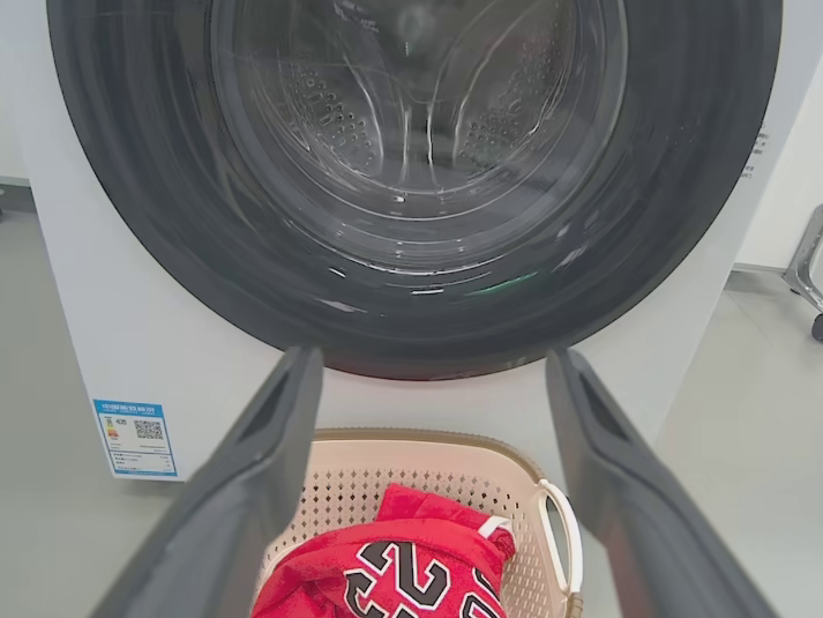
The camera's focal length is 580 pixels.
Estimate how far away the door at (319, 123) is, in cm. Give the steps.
Physical size ≈ 46.9 cm
Edges: (73, 123), (761, 123)
Size in the image = 761 - 73 = 688 px
Distance = focal length · physical size / size in the image = 580 · 46.9 / 688 = 39.5 cm
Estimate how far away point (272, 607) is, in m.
0.48
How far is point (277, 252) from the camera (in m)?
0.46
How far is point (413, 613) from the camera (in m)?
0.45
